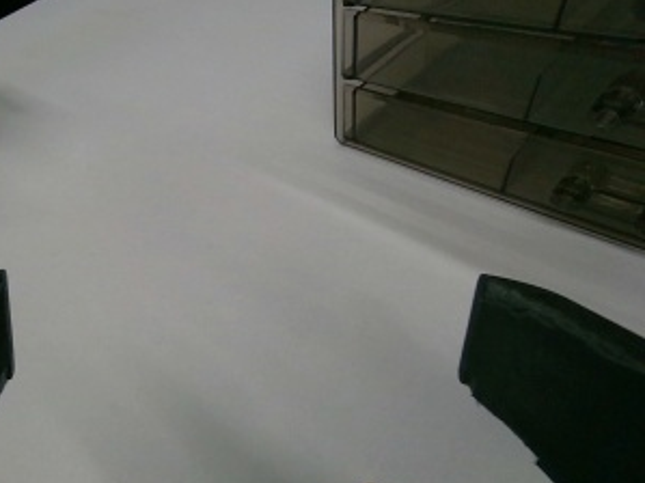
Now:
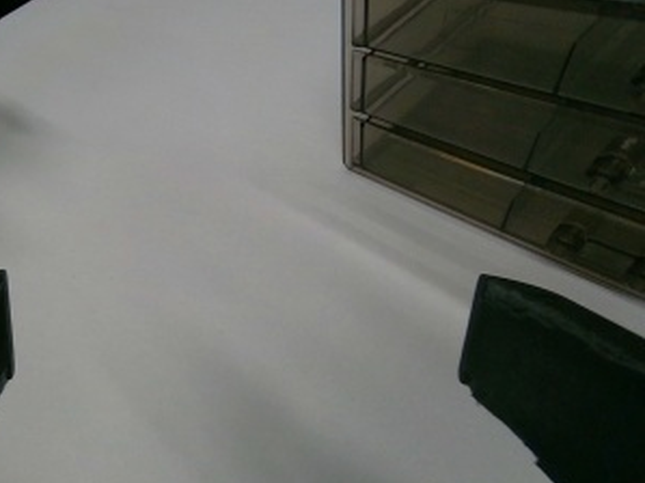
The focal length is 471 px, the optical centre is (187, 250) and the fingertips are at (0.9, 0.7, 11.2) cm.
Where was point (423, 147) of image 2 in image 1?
[420, 108]
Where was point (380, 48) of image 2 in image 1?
[378, 4]
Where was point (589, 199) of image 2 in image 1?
[594, 144]
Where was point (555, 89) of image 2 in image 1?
[556, 23]
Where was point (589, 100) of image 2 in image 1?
[591, 31]
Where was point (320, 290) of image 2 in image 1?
[316, 261]
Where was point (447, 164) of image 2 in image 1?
[445, 126]
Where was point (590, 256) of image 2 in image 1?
[597, 206]
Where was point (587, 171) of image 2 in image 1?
[593, 107]
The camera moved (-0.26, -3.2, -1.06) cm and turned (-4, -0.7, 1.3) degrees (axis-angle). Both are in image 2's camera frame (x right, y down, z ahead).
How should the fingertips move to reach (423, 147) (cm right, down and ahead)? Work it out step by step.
Match in image 1: (420, 108)
Lens distortion: small
With the camera's turn undone = (420, 108) rotated by (4, 0.7, -1.3) degrees = (429, 65)
Shift in y = 65 - 147 = -82 px
Pixels from centre = 65 - 250 = -185 px
Depth = (focal length × move down - pixels from centre × move ahead) / shift = (471 × (-3.2) - (-185) × (-1.06)) / (-82) = (-1507.2 - 196.1) / (-82) = -1703.3 / (-82) = 20.8 cm
Right of the camera = (x - centre x) × depth / focal length = (423 - 187) × 20.8 / 471 = 10.4 cm
Down from the camera = (y - centre y) × depth / focal length = (147 - 250) × 20.8 / 471 = -4.5 cm
Offset = (right, down, depth) - fingertips = (10.4, -4.5, 20.8) - (0.9, 0.7, 11.2) = (9.5, -5.2, 9.6) cm
Between the fingers? no
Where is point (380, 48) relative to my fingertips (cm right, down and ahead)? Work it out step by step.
Match in image 1: (378, 4)
Lens distortion: small
With the camera's turn undone = (378, 4) rotated by (4, 0.7, -1.3) degrees = (386, -46)
Shift in y = -46 - 48 = -94 px
Pixels from centre = -46 - 250 = -296 px
Depth = (focal length × move down - pixels from centre × move ahead) / shift = (471 × (-3.2) - (-296) × (-1.06)) / (-94) = (-1507.2 - 313.76) / (-94) = -1820.96 / (-94) = 19.4 cm
Right of the camera ≈ 8.1 cm
Down from the camera ≈ -8.4 cm
Offset = (right, down, depth) - fingertips = (8.1, -8.4, 19.4) - (0.9, 0.7, 11.2) = (7.2, -9.1, 8.2) cm
Between the fingers? no
